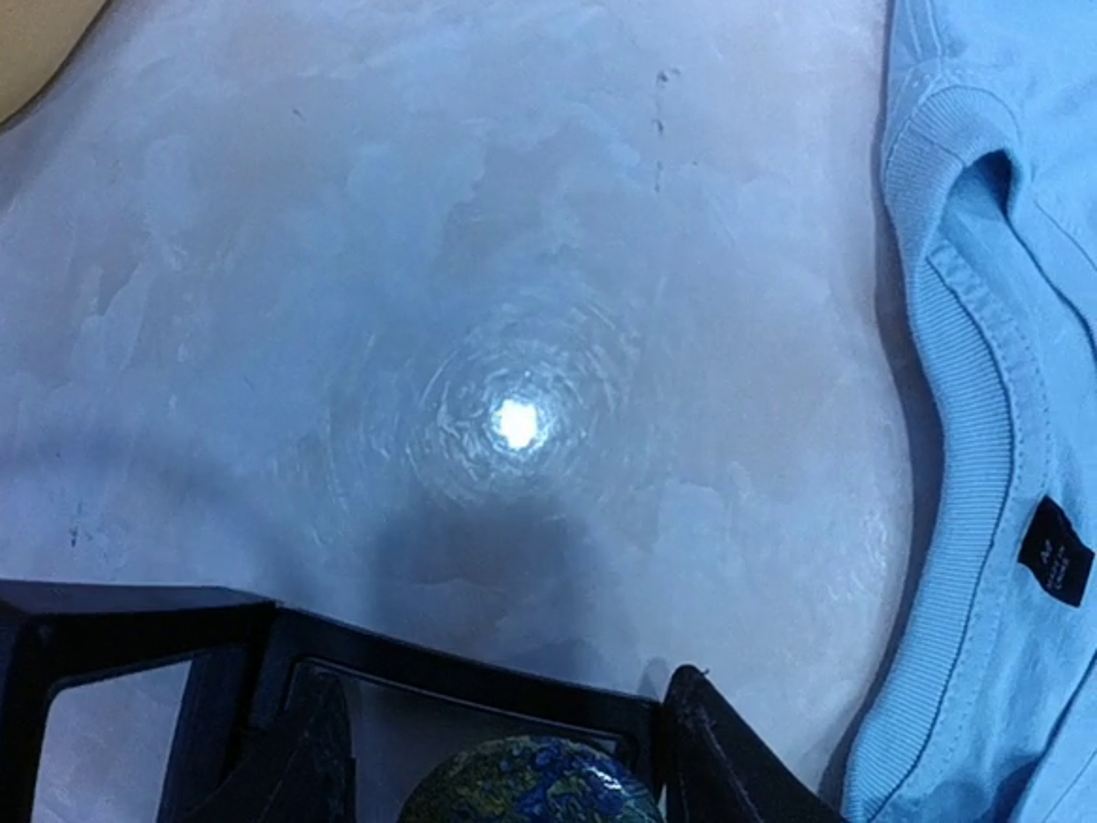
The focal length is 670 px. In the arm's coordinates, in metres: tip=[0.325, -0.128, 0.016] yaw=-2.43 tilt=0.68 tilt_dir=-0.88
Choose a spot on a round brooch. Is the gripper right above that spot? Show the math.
Round brooch: pixel (527, 788)
Spot straight below the gripper: (504, 701)
Error right in the image ≈ 0.003 m
Error up in the image ≈ -0.008 m
Image right, in the arm's axes = (cos(yaw), sin(yaw)) = (cos(-2.43), sin(-2.43)) = (-0.757, -0.653)
Image up, in the arm's axes = (-sin(yaw), cos(yaw)) = (0.653, -0.757)
Move = error right × image right + error up × image up = 0.003 × (-0.757, -0.653) + (-0.008) × (0.653, -0.757) = (-0.007, 0.004) m
New position = tip + move = (0.325, -0.128) + (-0.007, 0.004) = (0.318, -0.124) m
Length of the move = √((-0.007)² + 0.004²) = 0.008 m
Lined up (within 0.02 m)? 0.008 < 0.02, so yes
